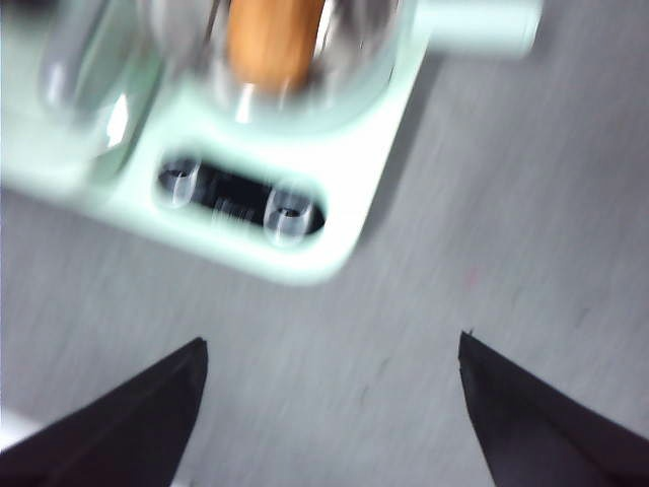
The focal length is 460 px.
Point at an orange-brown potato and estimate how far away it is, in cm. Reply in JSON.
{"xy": [271, 32], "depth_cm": 27.6}
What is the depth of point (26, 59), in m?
0.33
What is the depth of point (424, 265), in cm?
38.2
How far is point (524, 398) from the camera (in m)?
0.09
